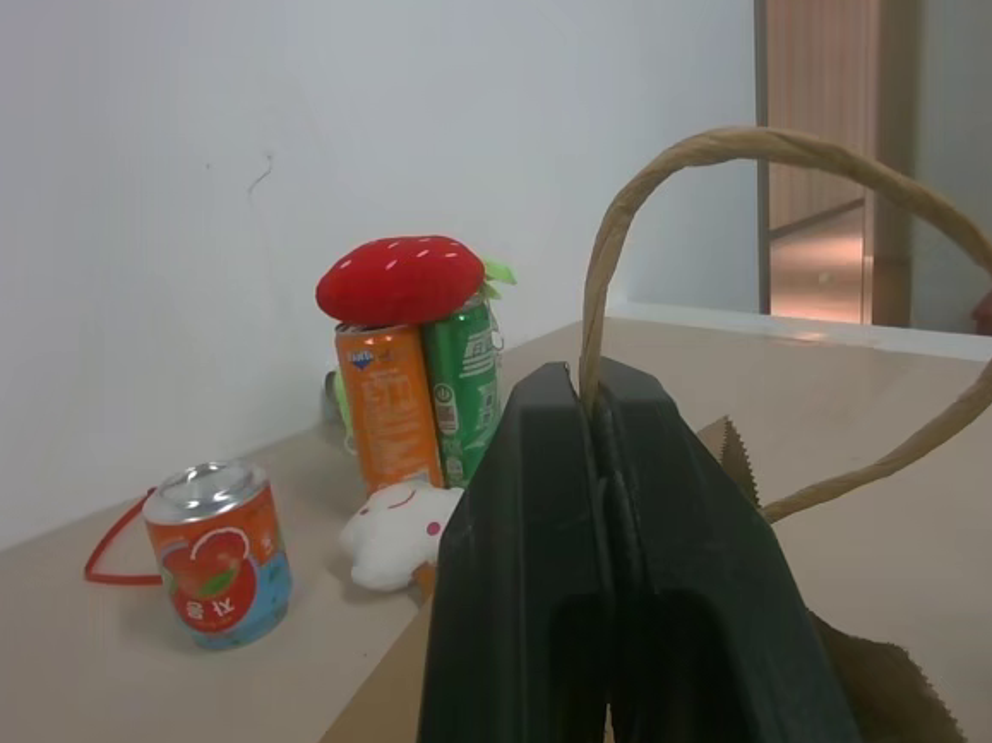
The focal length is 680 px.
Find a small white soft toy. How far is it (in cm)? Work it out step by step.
Pixel: (393, 534)
Edge pixels: (372, 590), (414, 481)
Span in pixels = sqrt((414 - 372)^2 + (590 - 481)^2) = 117 px
True span: about 7.0 cm
Distance = focal length * true span / span in pixels = 680 * 7.0 / 117 = 40.7 cm
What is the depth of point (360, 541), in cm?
38.9
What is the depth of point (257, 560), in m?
0.355
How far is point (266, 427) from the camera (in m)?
0.613
